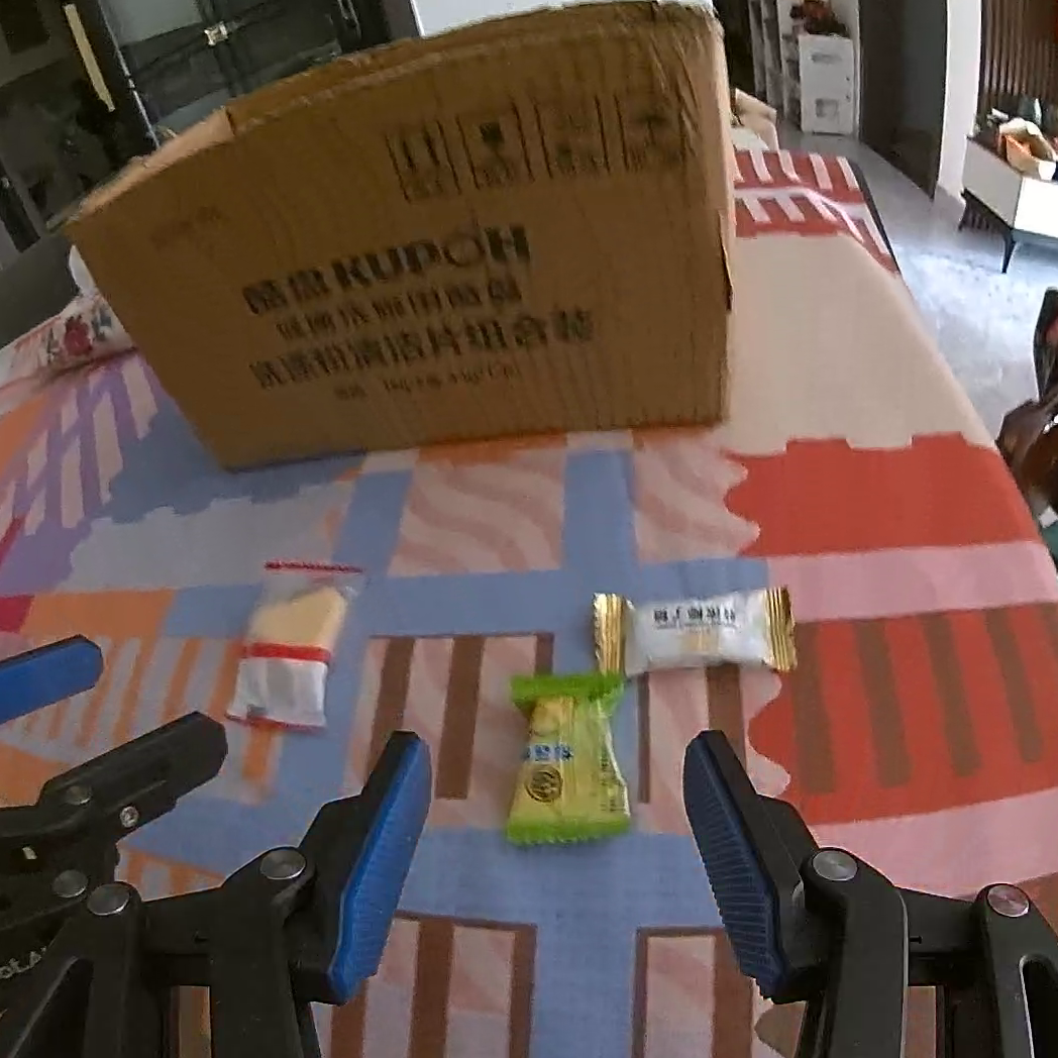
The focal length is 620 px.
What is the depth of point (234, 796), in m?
0.17
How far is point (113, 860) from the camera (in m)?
0.09
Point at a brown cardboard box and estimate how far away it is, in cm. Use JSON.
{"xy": [437, 256], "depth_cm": 17.1}
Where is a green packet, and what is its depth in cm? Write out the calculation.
Pixel: (563, 771)
Endpoints: (559, 676), (568, 843)
Span in pixels = sqrt((568 - 559)^2 + (843 - 676)^2) = 167 px
Real span ≈ 4.4 cm
Depth = focal length * real span / span in pixels = 620 * 4.4 / 167 = 16.3 cm
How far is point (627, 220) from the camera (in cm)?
15.7
